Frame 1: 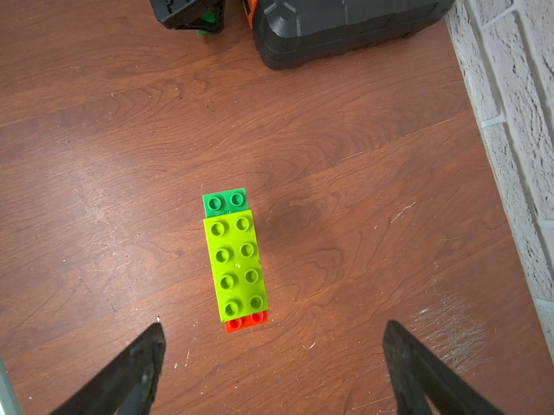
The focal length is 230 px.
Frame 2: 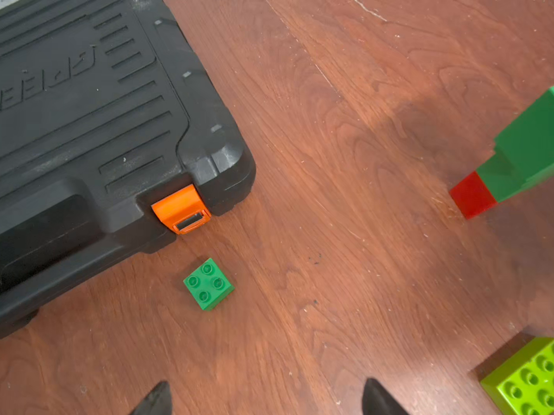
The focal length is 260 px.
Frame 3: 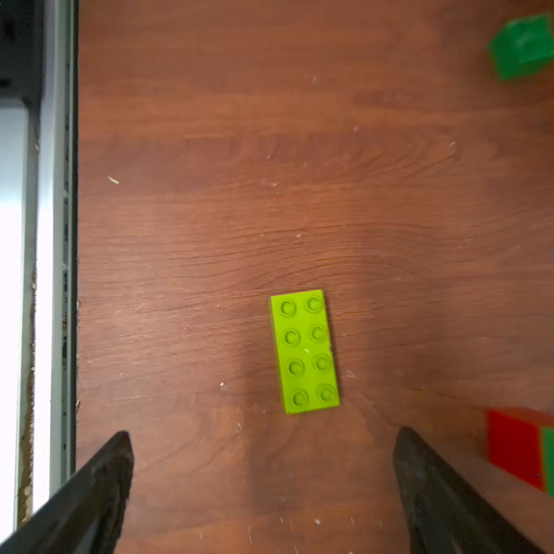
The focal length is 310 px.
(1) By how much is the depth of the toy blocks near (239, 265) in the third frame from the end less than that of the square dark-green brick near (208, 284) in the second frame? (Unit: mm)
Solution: 85 mm.
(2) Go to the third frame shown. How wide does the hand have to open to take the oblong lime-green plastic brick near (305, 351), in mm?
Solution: 34 mm.
